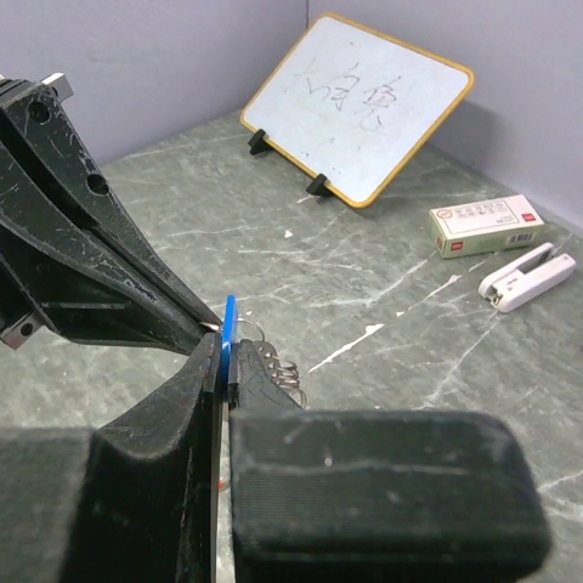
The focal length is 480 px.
Input: Scanning sideways across the image, starting from which edge, left or right, would the white stapler turn up sooner?
Output: right
Input: Is the statement that the white stapler outsizes the small whiteboard at column 355, row 97 in real life untrue?
Output: yes
Input: If you cut the picture in two and binned the half without the white stapler, which half, left or right, did you bin?
Output: left
